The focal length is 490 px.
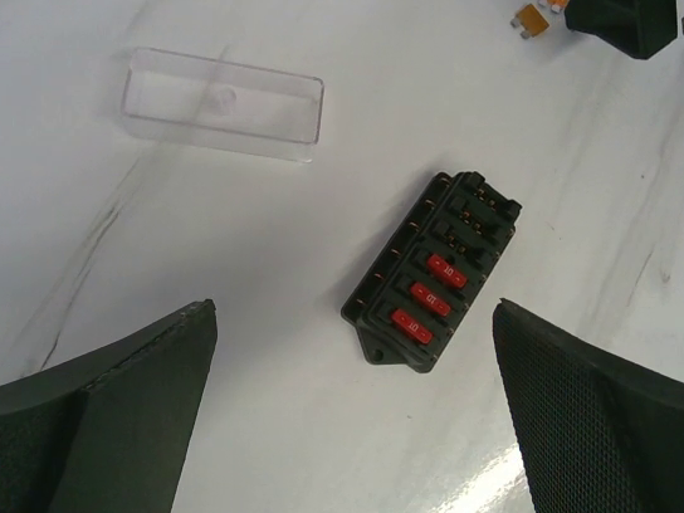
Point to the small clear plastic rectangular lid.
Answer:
[224, 103]

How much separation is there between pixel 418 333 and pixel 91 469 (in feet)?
0.491

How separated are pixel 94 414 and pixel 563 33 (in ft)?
1.090

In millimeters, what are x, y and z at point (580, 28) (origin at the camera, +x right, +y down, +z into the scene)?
(144, -138, 289)

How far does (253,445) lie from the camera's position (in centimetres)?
22.6

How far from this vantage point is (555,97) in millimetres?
293

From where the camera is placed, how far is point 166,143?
0.812 feet

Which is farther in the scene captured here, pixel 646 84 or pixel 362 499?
pixel 646 84

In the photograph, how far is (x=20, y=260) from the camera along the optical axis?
226 mm

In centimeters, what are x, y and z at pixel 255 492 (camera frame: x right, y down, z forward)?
(-3.9, 10.6, 22.3)

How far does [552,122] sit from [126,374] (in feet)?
0.910

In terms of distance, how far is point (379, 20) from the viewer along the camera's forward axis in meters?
0.284

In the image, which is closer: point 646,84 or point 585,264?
point 585,264

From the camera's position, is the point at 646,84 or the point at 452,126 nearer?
the point at 452,126

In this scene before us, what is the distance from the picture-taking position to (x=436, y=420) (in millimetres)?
242

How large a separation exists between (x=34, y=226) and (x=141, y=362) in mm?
171

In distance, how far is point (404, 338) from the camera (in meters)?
0.219

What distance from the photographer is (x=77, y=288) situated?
0.748ft

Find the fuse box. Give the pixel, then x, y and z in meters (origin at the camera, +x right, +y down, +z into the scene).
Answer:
(431,274), at (0.042, 0.008, 0.227)
